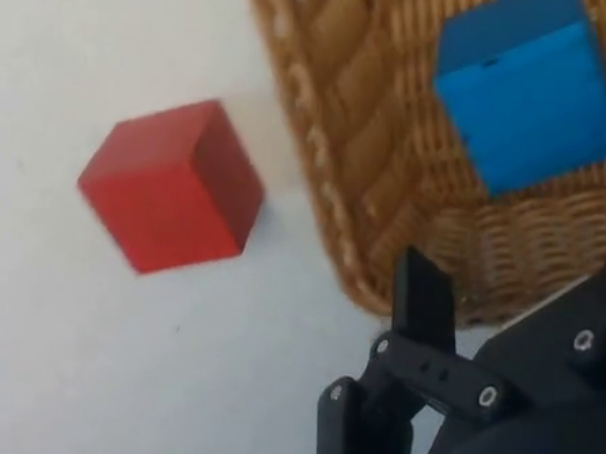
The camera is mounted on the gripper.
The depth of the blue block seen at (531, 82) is 26.3 centimeters.
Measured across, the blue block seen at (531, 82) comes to 5.2 centimeters.
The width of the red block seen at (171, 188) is 6.6 centimeters.
